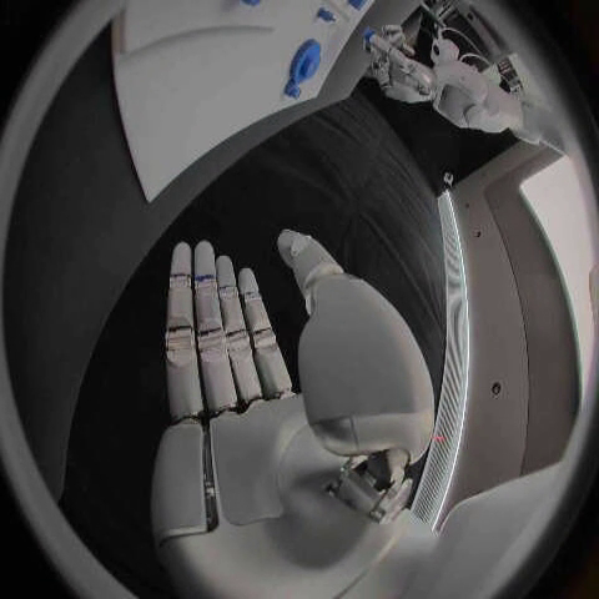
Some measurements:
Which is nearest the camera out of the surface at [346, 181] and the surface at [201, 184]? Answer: the surface at [201, 184]
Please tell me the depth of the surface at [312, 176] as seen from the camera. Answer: about 78 cm
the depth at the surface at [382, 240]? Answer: about 94 cm
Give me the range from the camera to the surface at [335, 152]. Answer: about 92 cm
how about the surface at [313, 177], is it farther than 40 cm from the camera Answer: yes
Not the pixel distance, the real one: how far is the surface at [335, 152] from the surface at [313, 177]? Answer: about 34 cm
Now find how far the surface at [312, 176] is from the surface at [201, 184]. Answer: about 74 cm
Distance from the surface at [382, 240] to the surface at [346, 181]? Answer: about 37 cm
